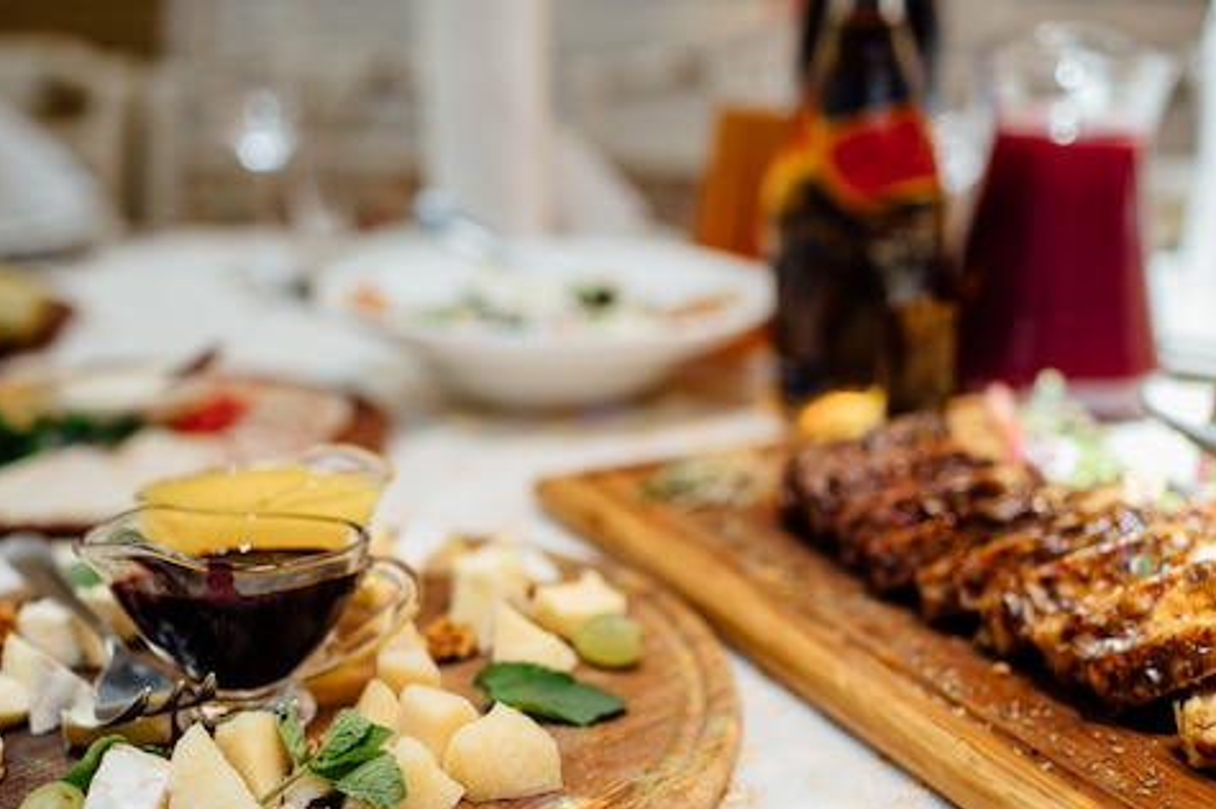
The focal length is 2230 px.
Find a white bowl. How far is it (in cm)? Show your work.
Pixel: (554, 346)
Endpoints: (318, 300), (769, 311)
Size in the image = √((769 − 318)² + (311 − 300)²) = 451 px
Actual size ≈ 23.7 cm
Distance = focal length × actual size ÷ size in the image = 2230 × 23.7 ÷ 451 = 117.2 cm
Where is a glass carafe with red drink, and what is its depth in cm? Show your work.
Pixel: (1066, 218)
Endpoints: (1050, 367), (1081, 24)
Size in the image = √((1081 − 1050)² + (367 − 24)²) = 344 px
Actual size ≈ 16.6 cm
Distance = focal length × actual size ÷ size in the image = 2230 × 16.6 ÷ 344 = 107.6 cm
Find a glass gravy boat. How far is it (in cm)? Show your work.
Pixel: (252, 595)
Endpoints: (75, 551), (408, 620)
Size in the image = √((408 − 75)² + (620 − 551)²) = 340 px
Actual size ≈ 11.8 cm
Distance = focal length × actual size ÷ size in the image = 2230 × 11.8 ÷ 340 = 77.4 cm
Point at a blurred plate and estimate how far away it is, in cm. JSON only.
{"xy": [78, 472], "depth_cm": 105.1}
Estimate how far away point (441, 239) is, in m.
1.289
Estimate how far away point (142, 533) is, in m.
0.785
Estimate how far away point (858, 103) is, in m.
1.073
